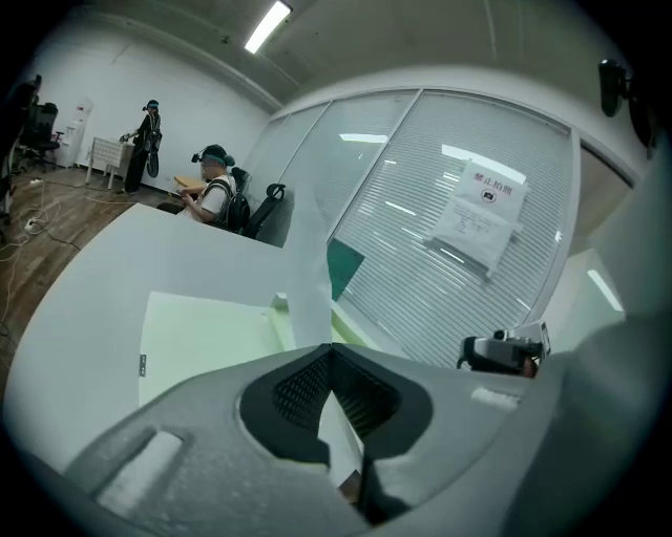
distance from point 473,223 to point 305,155? Use a full sentence. -> In the real scene, point 473,223 and point 305,155 are separated by 161.7 centimeters, point to point.
camera distance: point 305,155 less than point 473,223? (Y/N) -> N
Based on this photo, what's the distance between point 200,269 and point 297,142? Use a full sentence. -> Measured in 3D, the distance from point 200,269 to point 297,142 is 197.3 centimeters.
